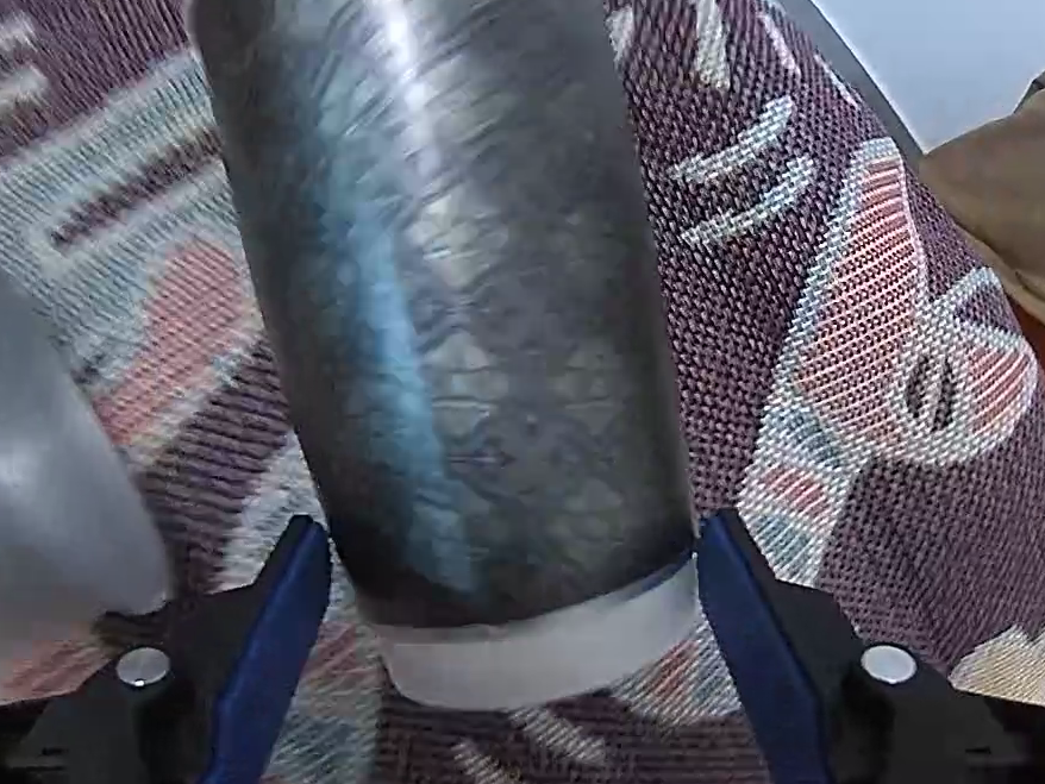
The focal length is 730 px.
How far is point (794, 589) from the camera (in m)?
0.093
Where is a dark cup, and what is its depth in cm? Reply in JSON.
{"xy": [438, 253], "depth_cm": 9.7}
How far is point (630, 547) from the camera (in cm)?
10.3
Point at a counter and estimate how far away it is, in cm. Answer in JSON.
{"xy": [807, 253], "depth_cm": 18.3}
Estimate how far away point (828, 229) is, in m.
0.183
